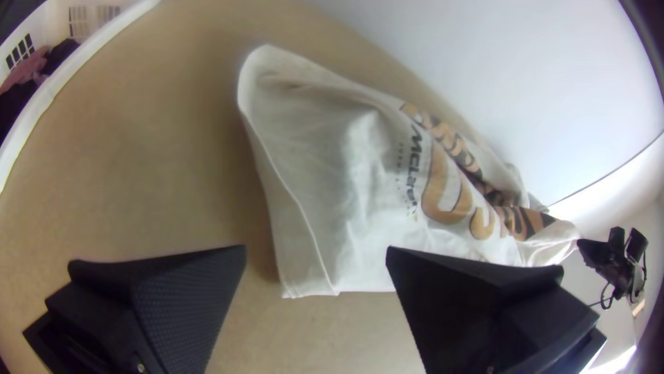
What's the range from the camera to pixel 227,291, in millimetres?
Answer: around 85 millimeters
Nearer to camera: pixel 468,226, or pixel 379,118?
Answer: pixel 379,118
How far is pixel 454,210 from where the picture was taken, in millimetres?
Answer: around 196 millimeters
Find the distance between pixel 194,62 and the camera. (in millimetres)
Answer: around 191 millimeters
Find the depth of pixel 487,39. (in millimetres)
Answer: around 365 millimeters
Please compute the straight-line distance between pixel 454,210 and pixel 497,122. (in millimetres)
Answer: around 605 millimeters
